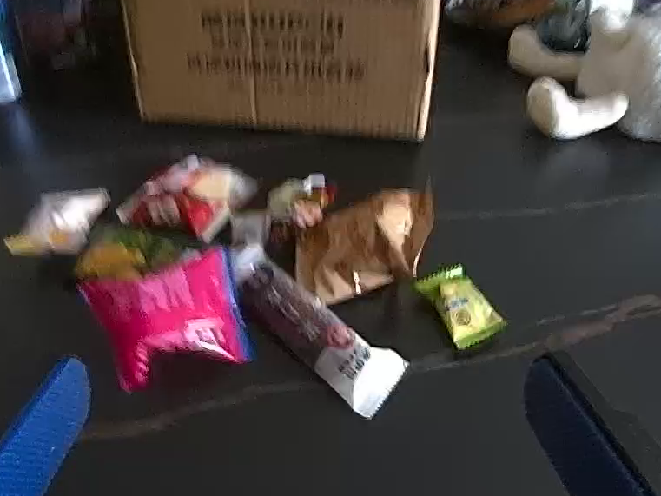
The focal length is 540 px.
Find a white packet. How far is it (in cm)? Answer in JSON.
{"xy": [61, 220], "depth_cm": 29.8}
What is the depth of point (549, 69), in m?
0.48
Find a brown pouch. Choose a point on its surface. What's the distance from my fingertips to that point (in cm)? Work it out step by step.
Where the fingertips would meet: at (311, 341), depth ≈ 12.9 cm
Brown pouch: at (369, 244), depth ≈ 27.0 cm
Forward = object depth − fingertip depth = 27.0 − 12.9 = 14.1 cm
Right of the fingertips ≈ 3.0 cm
Down from the fingertips ≈ -1.1 cm
Straight-line distance = √(forward² + right² + down²) = √(14.1² + 3.0² + (-1.1)²) = 14.5 cm
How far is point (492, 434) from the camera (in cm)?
21.4
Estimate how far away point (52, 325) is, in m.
0.27
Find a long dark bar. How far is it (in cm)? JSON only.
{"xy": [319, 331], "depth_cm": 24.5}
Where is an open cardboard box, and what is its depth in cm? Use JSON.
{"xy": [287, 23], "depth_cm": 35.7}
